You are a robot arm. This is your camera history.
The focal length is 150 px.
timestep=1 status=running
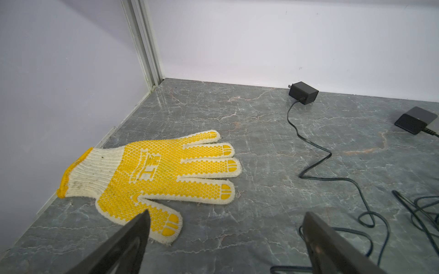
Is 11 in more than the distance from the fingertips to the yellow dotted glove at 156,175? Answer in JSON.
{"estimate": true}
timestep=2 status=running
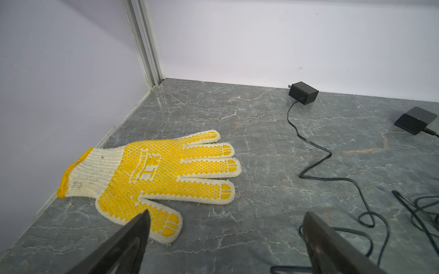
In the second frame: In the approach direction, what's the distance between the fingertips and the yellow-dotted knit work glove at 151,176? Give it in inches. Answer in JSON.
{"estimate_in": 4.3}
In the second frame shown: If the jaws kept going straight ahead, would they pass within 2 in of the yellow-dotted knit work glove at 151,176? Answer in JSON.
{"estimate": false}
